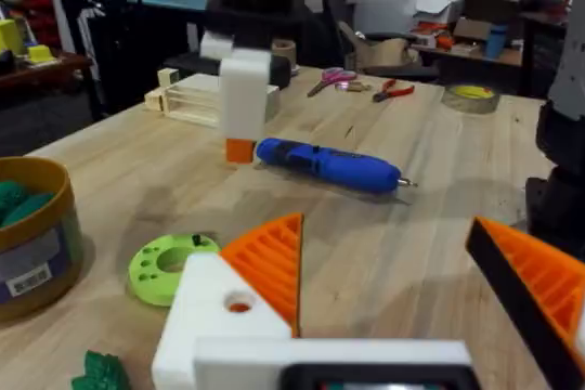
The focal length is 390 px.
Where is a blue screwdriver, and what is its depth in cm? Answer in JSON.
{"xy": [362, 172], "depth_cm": 50.5}
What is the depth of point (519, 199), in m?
0.521
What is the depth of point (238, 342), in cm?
10.7
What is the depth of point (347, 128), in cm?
70.4
